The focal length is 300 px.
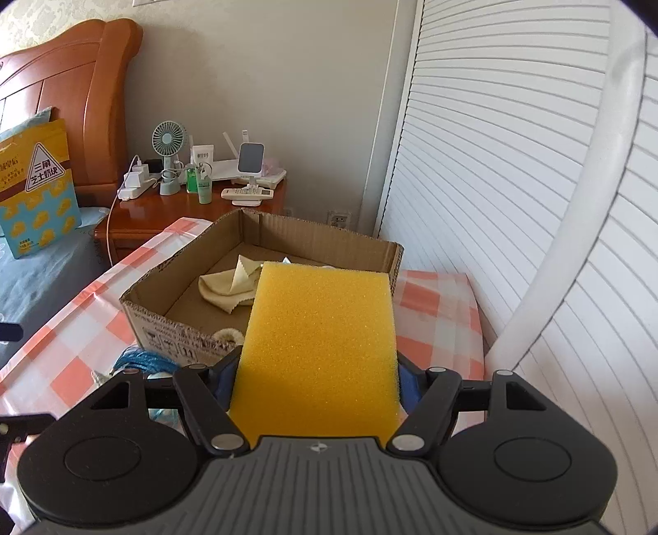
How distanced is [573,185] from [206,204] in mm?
768

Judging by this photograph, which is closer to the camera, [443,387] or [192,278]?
[443,387]

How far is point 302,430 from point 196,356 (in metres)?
0.198

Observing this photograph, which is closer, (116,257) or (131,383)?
(131,383)

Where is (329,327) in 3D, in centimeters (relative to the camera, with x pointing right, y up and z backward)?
(0.4, -1.8, -12.1)

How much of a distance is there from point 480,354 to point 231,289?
1.080 feet

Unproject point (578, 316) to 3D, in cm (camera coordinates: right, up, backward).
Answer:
(25.2, -3.2, -21.5)

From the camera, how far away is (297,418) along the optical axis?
100mm

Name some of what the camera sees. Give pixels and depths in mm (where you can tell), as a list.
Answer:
- sponge [321,350]: 115 mm
- cream ring [228,336]

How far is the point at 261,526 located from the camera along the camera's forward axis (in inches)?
1.40

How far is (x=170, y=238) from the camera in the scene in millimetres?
495

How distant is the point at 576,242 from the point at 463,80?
442 millimetres

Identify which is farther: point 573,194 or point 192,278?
point 192,278

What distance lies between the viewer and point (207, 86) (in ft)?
2.531

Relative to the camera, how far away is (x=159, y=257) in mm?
452

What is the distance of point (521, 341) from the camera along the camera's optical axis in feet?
0.973

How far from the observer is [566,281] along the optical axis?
0.764 ft

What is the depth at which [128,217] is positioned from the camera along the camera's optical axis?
2.170 feet
